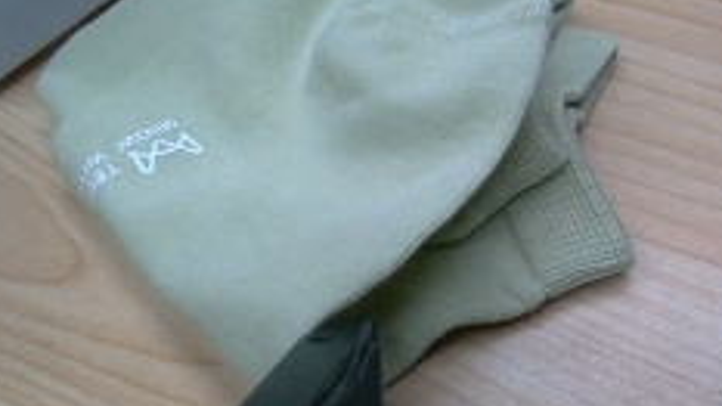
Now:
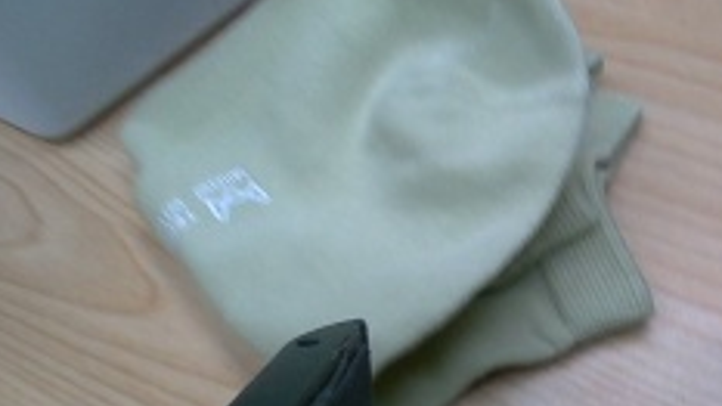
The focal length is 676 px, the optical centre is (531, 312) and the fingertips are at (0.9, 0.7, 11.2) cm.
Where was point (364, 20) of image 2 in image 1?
out of view
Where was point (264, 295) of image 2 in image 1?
[193, 254]
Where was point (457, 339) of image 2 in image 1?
[412, 295]
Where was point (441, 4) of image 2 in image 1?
out of view
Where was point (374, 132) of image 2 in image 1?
[316, 70]
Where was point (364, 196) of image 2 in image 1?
[305, 141]
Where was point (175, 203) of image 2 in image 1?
[96, 157]
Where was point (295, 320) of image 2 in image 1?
[226, 280]
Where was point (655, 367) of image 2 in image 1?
[636, 321]
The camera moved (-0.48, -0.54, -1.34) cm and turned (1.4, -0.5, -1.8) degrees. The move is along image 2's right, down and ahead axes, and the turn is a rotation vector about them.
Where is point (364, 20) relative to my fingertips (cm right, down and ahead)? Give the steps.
In image 1: out of view, so can't triangulate
Estimated depth ≈ 13.8 cm
Right of the camera = (x - centre x) · depth / focal length = (364 - 531) · 13.8 / 676 = -3.4 cm
Down from the camera = (y - centre y) · depth / focal length = (20 - 312) · 13.8 / 676 = -6.0 cm
From the fingertips = (right, down, depth) - fingertips = (-3.4, -6.0, 13.8) - (0.9, 0.7, 11.2) = (-4.3, -6.7, 2.6) cm
Would the fingertips close on that exact spot? no
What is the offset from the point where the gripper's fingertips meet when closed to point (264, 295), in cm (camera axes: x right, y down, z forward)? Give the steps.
In image 1: (193, 254)
Lens distortion: small
Without the rotation = (193, 254) rotated by (-1.4, 0.5, 1.8) degrees = (203, 260)
Parallax in x = 203 - 264 = -61 px
Pixels from centre = 203 - 531 = -328 px
Depth = (focal length · move right - pixels from centre · move ahead) / parallax = (676 · (-0.48) - (-328) · (-1.34)) / (-61) = (-324.48 - 439.52) / (-61) = -764 / (-61) = 12.5 cm
Right of the camera = (x - centre x) · depth / focal length = (264 - 531) · 12.5 / 676 = -4.9 cm
Down from the camera = (y - centre y) · depth / focal length = (295 - 312) · 12.5 / 676 = -0.3 cm
From the fingertips = (right, down, depth) - fingertips = (-4.9, -0.3, 12.5) - (0.9, 0.7, 11.2) = (-5.8, -1.0, 1.3) cm
Would the fingertips close on that exact spot? no
